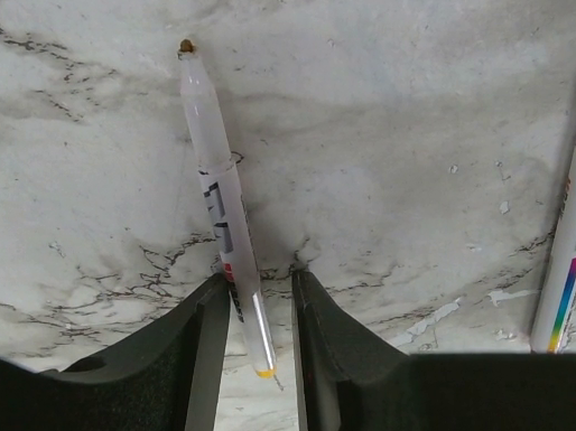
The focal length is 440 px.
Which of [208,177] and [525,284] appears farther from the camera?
[525,284]

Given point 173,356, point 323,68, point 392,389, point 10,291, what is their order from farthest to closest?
point 10,291, point 323,68, point 173,356, point 392,389

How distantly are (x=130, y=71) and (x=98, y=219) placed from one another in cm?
4.9

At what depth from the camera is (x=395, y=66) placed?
0.336 feet

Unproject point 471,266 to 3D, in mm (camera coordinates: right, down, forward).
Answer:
(62, 17, 148)

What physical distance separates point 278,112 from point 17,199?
0.080 metres

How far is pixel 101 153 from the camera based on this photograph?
0.378 ft

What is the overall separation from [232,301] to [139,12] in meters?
0.097

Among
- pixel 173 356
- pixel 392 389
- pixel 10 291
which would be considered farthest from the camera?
pixel 10 291

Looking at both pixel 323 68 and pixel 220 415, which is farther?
pixel 220 415

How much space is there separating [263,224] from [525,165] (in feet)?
0.247

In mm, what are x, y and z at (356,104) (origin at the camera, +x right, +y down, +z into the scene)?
(17, -27, 108)

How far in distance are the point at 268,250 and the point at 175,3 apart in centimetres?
7.5

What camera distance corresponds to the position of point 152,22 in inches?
3.72

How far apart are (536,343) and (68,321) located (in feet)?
0.581

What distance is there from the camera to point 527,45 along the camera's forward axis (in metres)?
0.100

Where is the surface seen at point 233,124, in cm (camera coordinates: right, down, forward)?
(-1.4, -2.3, 11.1)

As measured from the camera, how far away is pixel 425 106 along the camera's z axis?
10.9 centimetres

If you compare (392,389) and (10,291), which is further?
(10,291)

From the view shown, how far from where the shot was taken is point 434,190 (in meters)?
0.126

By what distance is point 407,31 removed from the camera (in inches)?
3.84

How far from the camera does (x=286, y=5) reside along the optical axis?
9.3cm

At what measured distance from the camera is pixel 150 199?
0.412ft
